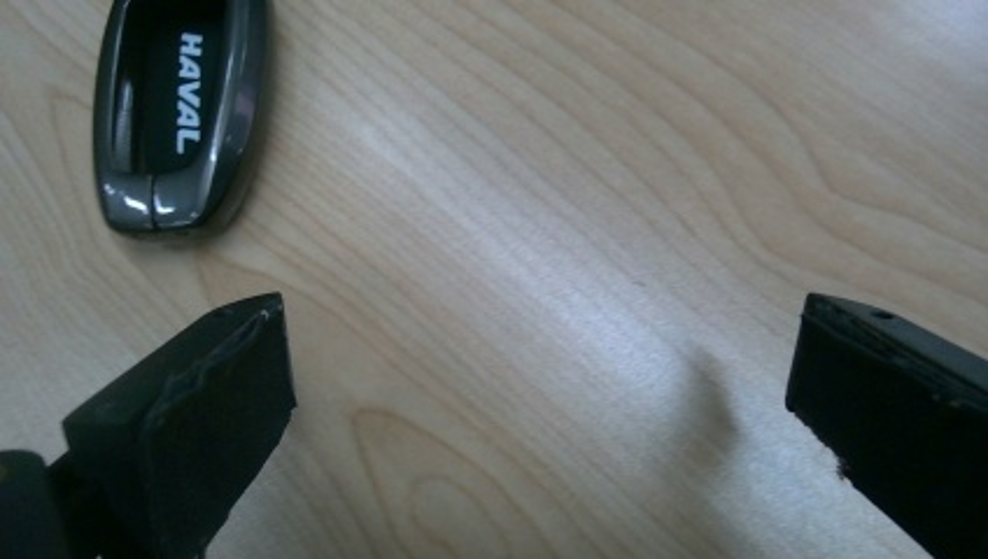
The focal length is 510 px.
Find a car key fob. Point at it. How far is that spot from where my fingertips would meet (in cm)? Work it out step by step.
Where the fingertips would meet: pixel (533, 308), depth ≈ 11.2 cm
Car key fob: pixel (182, 57), depth ≈ 13.5 cm
Forward = object depth − fingertip depth = 13.5 − 11.2 = 2.3 cm
Right of the fingertips ≈ -9.2 cm
Down from the fingertips ≈ -6.6 cm
Straight-line distance = √(forward² + right² + down²) = √(2.3² + (-9.2)² + (-6.6)²) = 11.6 cm
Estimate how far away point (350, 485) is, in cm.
10.9
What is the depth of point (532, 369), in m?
0.12
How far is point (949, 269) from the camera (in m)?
0.12
